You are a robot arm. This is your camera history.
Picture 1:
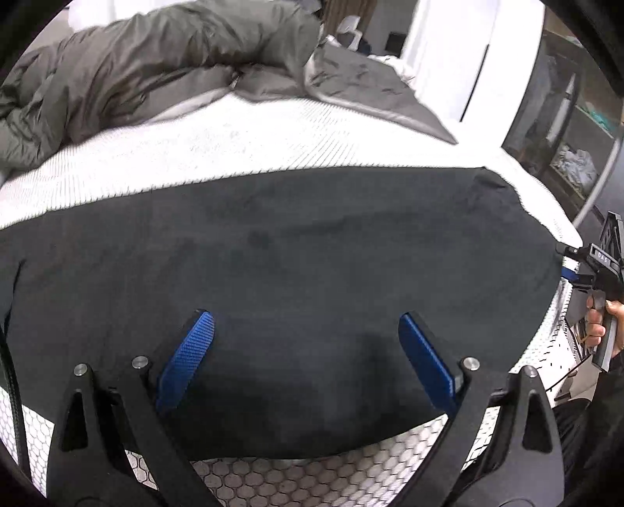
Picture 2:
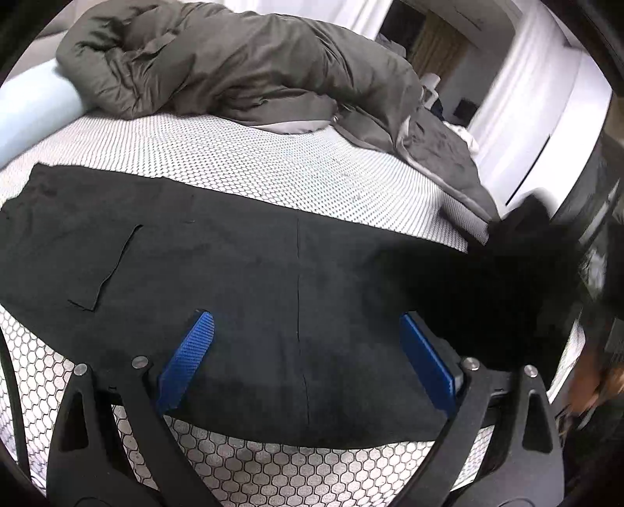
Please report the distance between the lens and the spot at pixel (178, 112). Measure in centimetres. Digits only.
45.3
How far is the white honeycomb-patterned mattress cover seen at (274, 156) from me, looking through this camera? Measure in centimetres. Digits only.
46.9
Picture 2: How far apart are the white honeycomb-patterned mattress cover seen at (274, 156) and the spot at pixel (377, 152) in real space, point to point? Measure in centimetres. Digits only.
43.2
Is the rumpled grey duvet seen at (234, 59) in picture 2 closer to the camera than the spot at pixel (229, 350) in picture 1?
No.
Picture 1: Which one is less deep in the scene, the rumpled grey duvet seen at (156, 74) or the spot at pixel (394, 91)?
rumpled grey duvet seen at (156, 74)
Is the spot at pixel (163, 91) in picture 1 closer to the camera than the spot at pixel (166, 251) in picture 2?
No.
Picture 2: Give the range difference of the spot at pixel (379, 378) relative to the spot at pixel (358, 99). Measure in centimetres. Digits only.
-53.5
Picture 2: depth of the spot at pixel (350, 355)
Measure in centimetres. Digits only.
19.4
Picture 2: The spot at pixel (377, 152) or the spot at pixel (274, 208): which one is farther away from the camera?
spot at pixel (377, 152)
